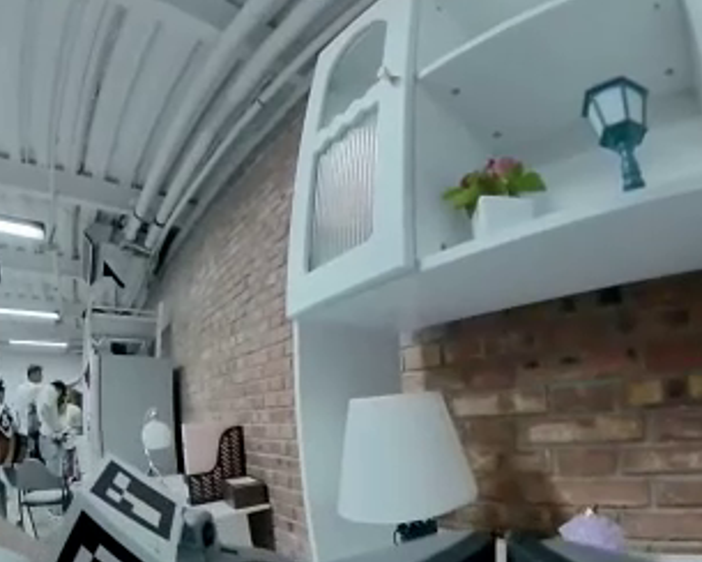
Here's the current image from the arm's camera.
Which has the lower depth value, pixel (399, 321) or pixel (677, 533)?
(A) pixel (677, 533)
(B) pixel (399, 321)
A
Which has the lower depth value, pixel (431, 291) or pixel (521, 272)?
(A) pixel (521, 272)
(B) pixel (431, 291)
A
Along the viewing direction, how far away is pixel (675, 487)?
(A) 16.1 cm
(B) 30.8 cm
(C) 8.4 cm
B
Tell me the distance from the viewpoint to pixel (666, 496).
(A) 16.6 cm
(B) 31.5 cm
B
What's the z-distance of pixel (346, 282) from the camera?
(A) 129.7 cm
(B) 51.2 cm
(C) 81.5 cm
B
